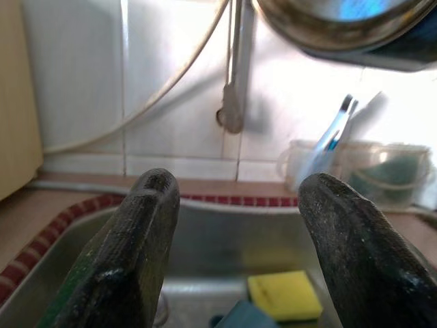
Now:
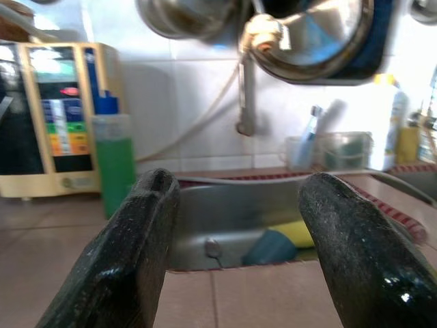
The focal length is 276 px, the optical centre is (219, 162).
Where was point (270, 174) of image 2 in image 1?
[260, 196]
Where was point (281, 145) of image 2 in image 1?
[283, 151]
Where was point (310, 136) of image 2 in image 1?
[330, 143]
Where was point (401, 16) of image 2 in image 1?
out of view
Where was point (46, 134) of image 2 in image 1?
out of view
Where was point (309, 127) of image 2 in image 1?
[332, 129]
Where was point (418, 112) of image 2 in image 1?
out of view
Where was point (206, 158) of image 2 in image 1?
[165, 158]
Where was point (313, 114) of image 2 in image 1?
[343, 109]
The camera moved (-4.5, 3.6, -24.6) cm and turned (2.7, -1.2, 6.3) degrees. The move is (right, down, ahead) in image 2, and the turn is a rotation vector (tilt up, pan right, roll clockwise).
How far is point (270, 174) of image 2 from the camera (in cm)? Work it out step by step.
In image 1: (260, 196)
Lens distortion: small
With the camera's turn undone = (260, 196) rotated by (-2.7, 1.2, -6.3) degrees = (270, 204)
Shift in y = 204 − 174 = 30 px
Pixels from centre = 204 − 162 = 42 px
Depth = (focal length × move down − pixels from centre × move ahead) ÷ shift = (276 × 3.6 − 42 × (-24.6)) ÷ 30 = (993.6 − (-1033.2)) ÷ 30 = 2026.8 ÷ 30 = 67.6 cm
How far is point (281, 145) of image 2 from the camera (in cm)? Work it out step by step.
In image 1: (283, 151)
Lens distortion: small
With the camera's turn undone = (283, 151) rotated by (-2.7, 1.2, -6.3) degrees = (288, 157)
Shift in y = 157 − 145 = 12 px
Pixels from centre = 157 − 162 = -5 px
Depth = (focal length × move down − pixels from centre × move ahead) ÷ shift = (276 × 3.6 − (-5) × (-24.6)) ÷ 12 = (993.6 − 123) ÷ 12 = 870.6 ÷ 12 = 72.5 cm
